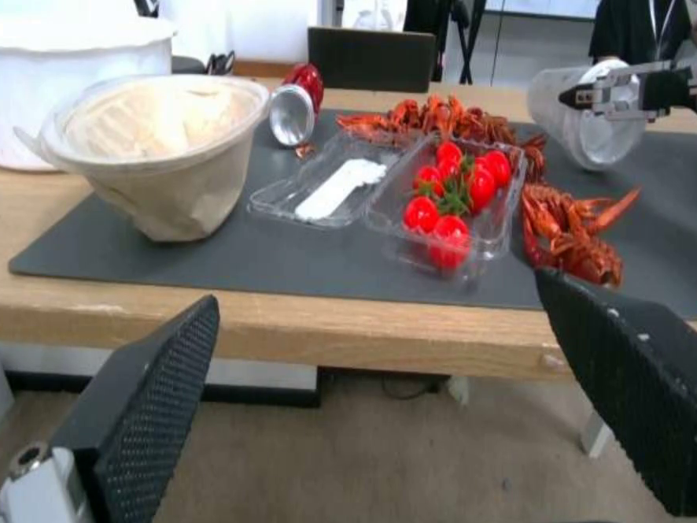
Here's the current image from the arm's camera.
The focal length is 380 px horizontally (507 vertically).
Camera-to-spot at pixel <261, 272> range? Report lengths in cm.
Around 27.5 centimeters.
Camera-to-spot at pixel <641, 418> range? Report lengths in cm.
Around 7.9 centimeters.
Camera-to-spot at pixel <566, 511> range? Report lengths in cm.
Around 100.9 centimeters.
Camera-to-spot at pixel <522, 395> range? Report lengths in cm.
Around 126.9 centimeters.
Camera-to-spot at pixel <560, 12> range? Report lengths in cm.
Around 243.0 centimeters.
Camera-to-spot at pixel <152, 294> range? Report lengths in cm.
Around 25.6 centimeters.
